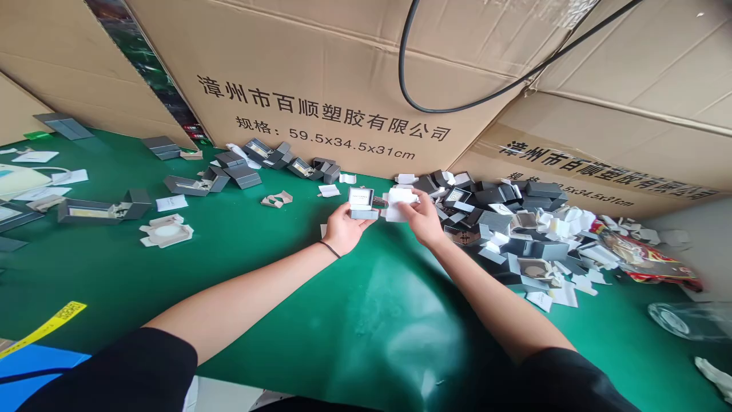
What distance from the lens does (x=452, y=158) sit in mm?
431

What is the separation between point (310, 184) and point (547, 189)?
522 millimetres

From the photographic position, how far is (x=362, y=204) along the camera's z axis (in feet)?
1.133

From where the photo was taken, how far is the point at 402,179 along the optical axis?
1.556 ft

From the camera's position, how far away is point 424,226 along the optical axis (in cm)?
29.8

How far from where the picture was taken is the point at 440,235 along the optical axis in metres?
0.296

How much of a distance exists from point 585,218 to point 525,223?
0.101m

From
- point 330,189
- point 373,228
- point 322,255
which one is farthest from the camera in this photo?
point 330,189

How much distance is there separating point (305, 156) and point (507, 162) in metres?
0.470

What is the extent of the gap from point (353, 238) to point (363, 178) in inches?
9.40

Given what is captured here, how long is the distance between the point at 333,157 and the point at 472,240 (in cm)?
39.6

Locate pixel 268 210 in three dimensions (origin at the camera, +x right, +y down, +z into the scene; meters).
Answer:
(-0.190, 0.009, 0.358)

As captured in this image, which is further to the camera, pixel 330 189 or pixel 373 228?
pixel 330 189

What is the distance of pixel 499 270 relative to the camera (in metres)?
0.333

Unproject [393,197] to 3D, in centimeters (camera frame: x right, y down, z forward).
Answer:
(5.2, -2.2, 33.6)

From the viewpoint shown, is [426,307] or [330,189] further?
[330,189]

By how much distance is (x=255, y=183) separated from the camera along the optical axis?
39.4cm

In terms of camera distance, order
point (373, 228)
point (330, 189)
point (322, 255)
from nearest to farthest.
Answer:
point (322, 255) → point (373, 228) → point (330, 189)

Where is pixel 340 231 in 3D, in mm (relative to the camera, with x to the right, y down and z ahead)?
(-40, 51, 293)

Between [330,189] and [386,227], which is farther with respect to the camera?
[330,189]

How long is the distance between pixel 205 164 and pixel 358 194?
0.372m

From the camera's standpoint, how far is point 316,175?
0.446 metres

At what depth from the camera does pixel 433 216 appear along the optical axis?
0.305 meters
